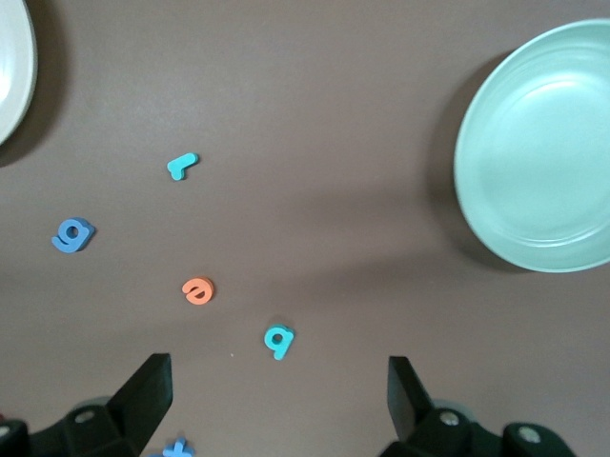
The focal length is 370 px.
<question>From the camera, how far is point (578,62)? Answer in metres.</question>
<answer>0.294</answer>
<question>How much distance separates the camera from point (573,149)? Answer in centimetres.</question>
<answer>31.3</answer>
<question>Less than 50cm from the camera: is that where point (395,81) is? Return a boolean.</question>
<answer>True</answer>
